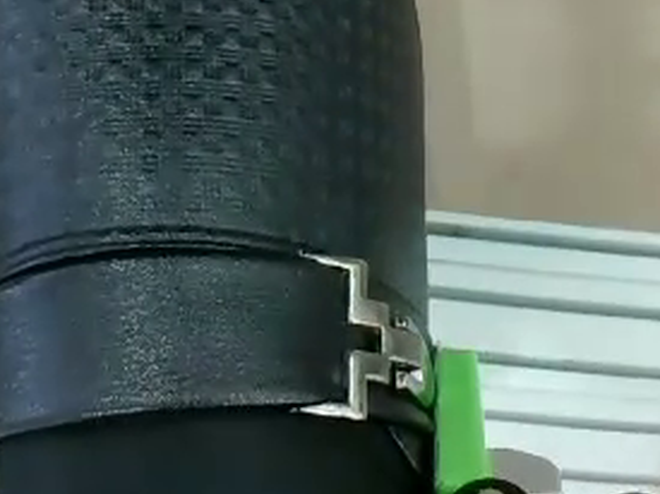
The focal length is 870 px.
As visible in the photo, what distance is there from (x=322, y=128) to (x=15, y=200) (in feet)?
0.142

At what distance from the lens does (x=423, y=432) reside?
0.119 meters

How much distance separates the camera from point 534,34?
0.727 feet

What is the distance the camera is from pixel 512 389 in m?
0.405

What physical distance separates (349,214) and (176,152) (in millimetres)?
25

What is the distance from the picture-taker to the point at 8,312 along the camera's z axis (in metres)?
0.110

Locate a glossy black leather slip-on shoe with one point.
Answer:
(186, 25)

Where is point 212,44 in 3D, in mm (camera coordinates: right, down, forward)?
(-16, -27, 114)

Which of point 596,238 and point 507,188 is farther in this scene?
point 596,238

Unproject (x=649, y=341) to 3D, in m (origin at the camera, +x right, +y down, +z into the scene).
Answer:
(0.147, 0.046, 0.386)

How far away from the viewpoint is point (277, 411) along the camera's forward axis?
104 mm

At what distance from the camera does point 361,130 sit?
0.403 ft

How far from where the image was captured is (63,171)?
4.37 inches

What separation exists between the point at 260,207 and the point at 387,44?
36mm

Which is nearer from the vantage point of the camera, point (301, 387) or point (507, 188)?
point (301, 387)

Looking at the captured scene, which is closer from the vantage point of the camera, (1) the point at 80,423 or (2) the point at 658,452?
(1) the point at 80,423

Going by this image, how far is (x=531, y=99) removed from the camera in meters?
0.227
